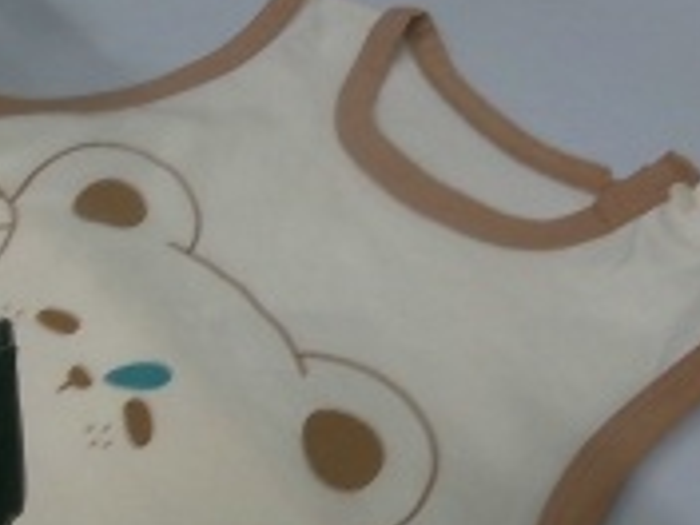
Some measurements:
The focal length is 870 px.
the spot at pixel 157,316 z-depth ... 235 millimeters
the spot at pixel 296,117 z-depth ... 295 millimeters
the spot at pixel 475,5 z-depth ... 340 millimeters
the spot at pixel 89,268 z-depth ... 248 millimeters
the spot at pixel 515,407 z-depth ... 215 millimeters
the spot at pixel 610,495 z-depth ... 198 millimeters
